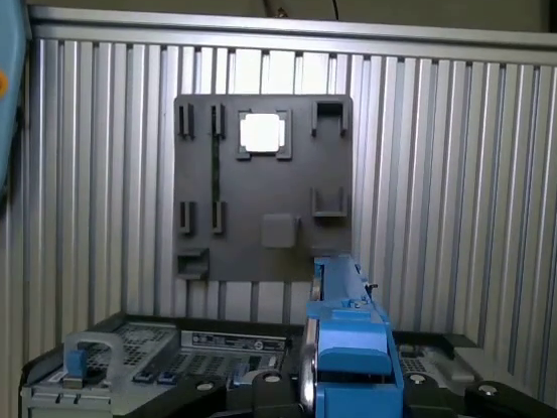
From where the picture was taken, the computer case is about 38.5 centimeters away.
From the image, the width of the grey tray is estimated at 20.4 centimeters.
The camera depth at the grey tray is 45.9 centimeters.
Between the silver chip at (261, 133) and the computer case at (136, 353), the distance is 26.1 centimeters.
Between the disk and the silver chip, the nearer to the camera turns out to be the disk.
